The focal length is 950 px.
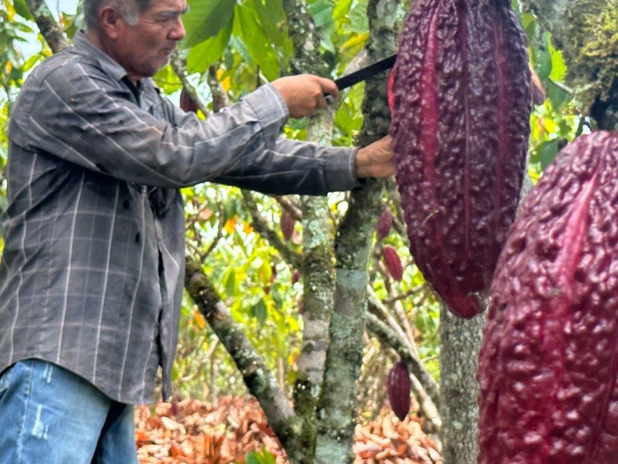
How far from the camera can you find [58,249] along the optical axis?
2.06 meters

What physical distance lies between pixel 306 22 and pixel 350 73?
534mm

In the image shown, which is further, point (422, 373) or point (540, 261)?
point (422, 373)

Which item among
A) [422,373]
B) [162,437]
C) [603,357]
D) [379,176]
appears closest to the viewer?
[603,357]

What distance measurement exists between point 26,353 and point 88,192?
36 centimetres

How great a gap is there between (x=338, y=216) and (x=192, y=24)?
2.98m

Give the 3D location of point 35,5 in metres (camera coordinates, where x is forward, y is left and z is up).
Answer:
(2.52, 0.72, 0.60)

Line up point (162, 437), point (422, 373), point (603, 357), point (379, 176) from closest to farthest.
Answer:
1. point (603, 357)
2. point (379, 176)
3. point (422, 373)
4. point (162, 437)

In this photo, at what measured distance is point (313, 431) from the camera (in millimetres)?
2352

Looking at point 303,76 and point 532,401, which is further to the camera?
point 303,76

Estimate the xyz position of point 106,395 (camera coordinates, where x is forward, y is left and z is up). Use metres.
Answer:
(2.07, 0.43, -0.35)

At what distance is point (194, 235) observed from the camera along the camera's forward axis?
545cm

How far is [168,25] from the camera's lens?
6.90 ft

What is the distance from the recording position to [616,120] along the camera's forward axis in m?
0.99

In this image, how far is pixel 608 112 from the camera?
100cm

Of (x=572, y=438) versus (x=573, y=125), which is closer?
(x=572, y=438)

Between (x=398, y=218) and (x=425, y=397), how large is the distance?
0.82 meters

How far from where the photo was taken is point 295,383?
244 centimetres

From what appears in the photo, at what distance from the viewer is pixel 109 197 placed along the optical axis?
2092mm

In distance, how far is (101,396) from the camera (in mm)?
2082

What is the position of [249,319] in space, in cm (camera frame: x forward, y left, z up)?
(710, 44, -64)

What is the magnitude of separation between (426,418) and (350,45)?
1.64 metres

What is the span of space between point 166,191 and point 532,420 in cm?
163
